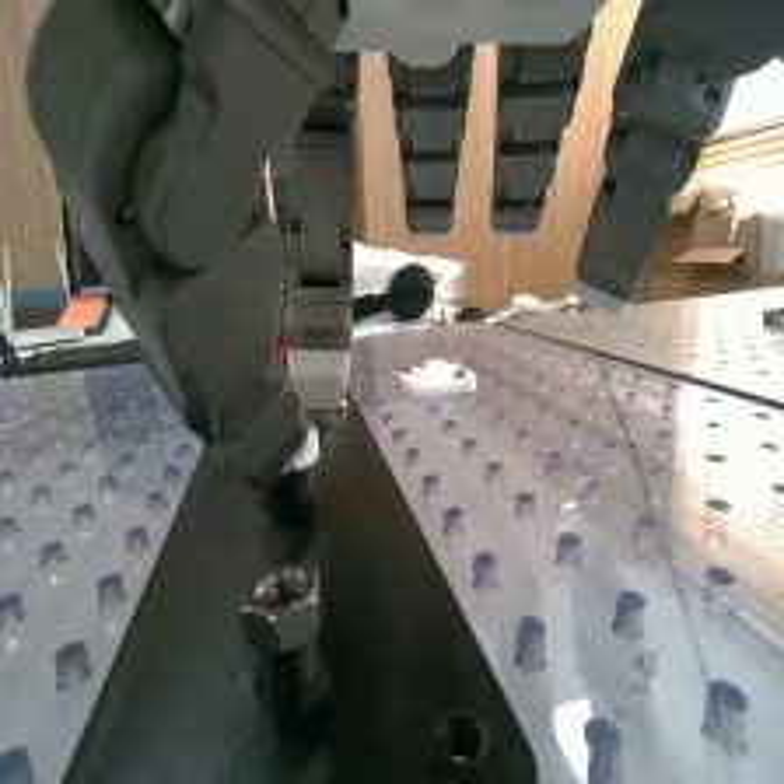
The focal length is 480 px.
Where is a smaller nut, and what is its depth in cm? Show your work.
Position in the image: (281, 614)
Opposite edges: (241, 614), (318, 607)
Apparent span = sqrt((318 - 241)^2 + (614 - 607)^2) = 77 px
Real span: about 1.3 cm
Depth = focal length * real span / apparent span = 480 * 1.3 / 77 = 8.1 cm
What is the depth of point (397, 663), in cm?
8.9
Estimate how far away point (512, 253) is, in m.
2.951
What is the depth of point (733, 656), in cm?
9.4
